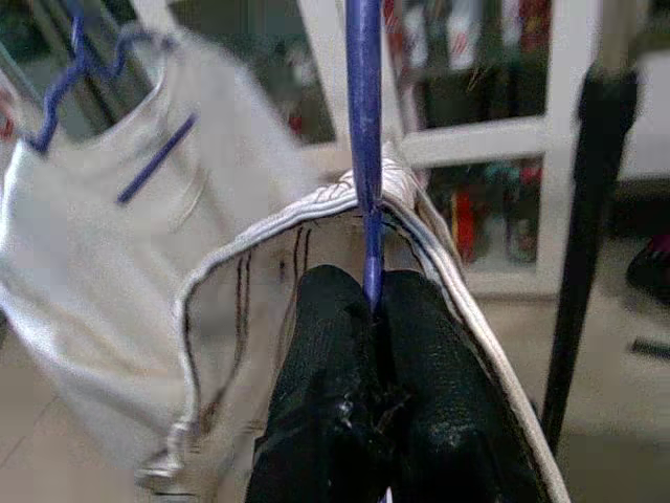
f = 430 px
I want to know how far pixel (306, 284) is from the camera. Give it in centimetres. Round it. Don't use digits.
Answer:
nine centimetres
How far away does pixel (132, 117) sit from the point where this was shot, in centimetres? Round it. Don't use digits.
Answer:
thirty-eight centimetres
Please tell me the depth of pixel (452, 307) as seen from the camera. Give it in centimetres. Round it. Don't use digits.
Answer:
nine centimetres
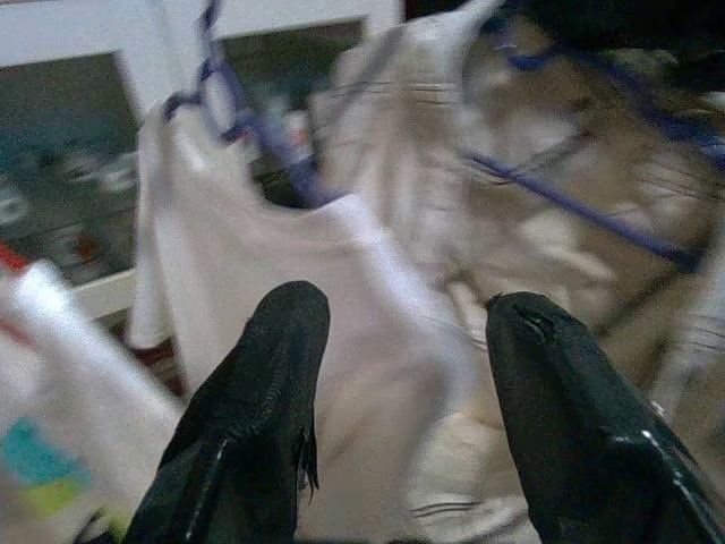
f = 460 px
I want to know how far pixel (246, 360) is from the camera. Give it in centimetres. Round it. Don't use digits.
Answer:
seven centimetres
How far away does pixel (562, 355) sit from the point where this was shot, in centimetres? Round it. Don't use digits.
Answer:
seven centimetres
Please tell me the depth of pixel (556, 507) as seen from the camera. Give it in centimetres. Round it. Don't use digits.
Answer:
seven centimetres
